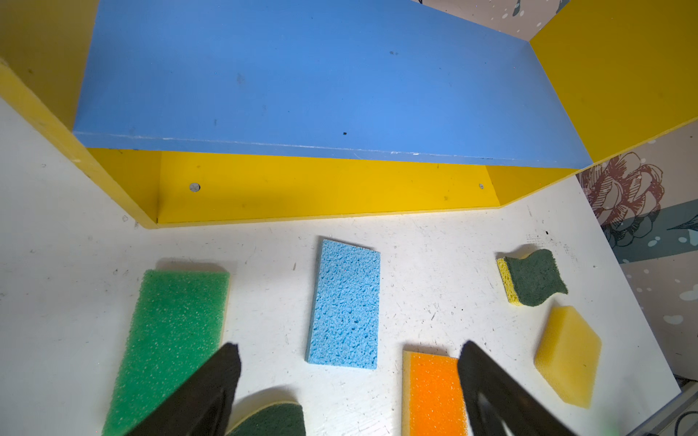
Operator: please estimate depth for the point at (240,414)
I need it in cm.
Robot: 21.9 cm.
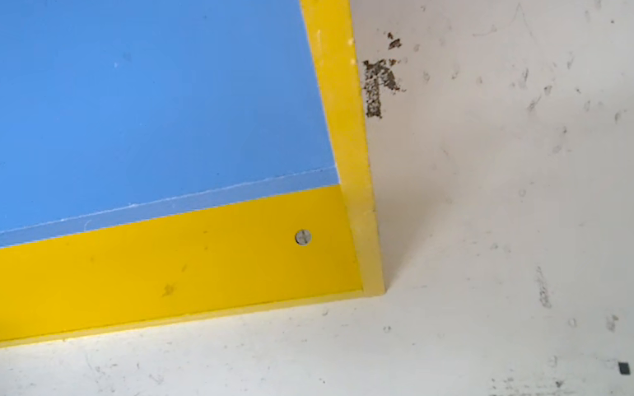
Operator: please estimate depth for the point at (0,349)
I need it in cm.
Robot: 34.8 cm.
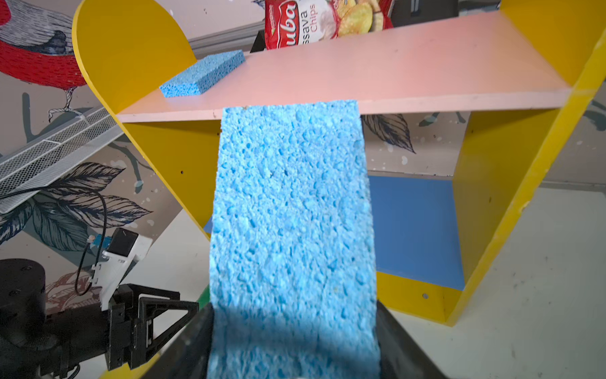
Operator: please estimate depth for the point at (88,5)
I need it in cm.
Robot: 28.4 cm.
